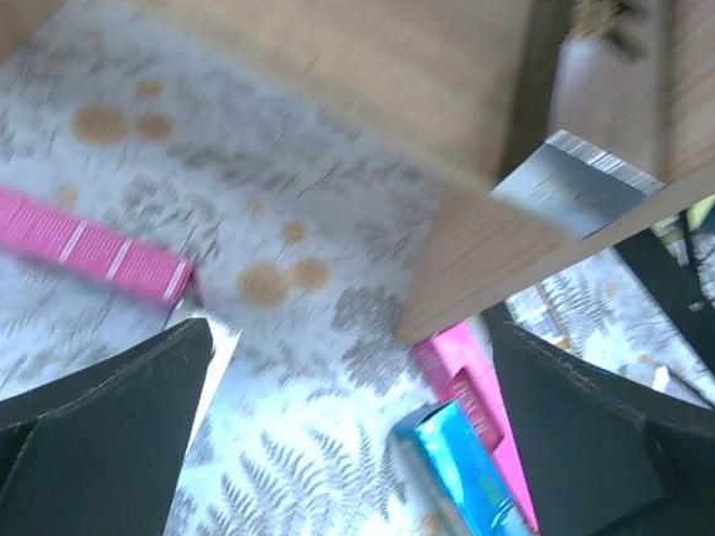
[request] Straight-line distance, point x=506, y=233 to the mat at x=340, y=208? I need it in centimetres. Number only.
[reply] 17.6
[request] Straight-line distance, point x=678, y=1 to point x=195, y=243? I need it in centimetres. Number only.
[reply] 32.9
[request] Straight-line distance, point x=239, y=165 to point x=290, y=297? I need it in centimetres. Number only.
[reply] 12.3
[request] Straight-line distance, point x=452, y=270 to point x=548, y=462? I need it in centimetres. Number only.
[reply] 24.3
